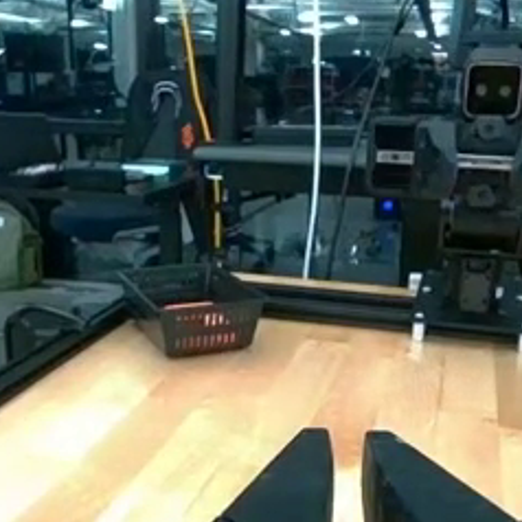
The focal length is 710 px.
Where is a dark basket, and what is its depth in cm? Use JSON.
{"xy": [198, 330], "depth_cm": 67.8}
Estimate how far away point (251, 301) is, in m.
0.697
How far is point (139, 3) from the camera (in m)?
3.440
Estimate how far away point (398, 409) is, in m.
0.583
